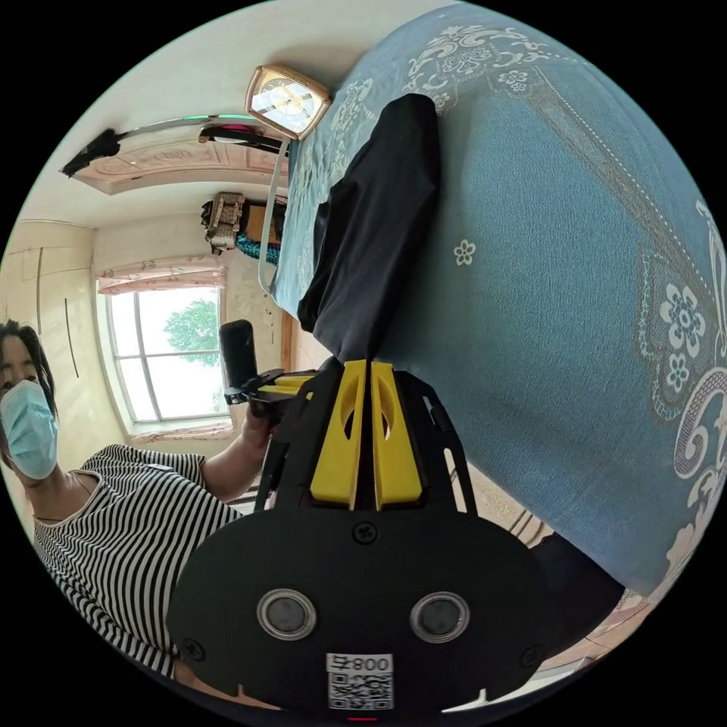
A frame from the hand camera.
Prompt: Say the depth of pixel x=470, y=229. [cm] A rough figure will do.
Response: About 14 cm.

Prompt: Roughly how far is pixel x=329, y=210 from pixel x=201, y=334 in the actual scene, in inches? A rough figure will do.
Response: Straight line: 137 in.

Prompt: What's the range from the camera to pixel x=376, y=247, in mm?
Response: Close to 250 mm.

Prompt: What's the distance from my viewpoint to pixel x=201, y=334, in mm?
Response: Around 2728 mm.

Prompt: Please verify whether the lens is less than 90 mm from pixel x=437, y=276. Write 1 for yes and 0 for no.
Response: 0

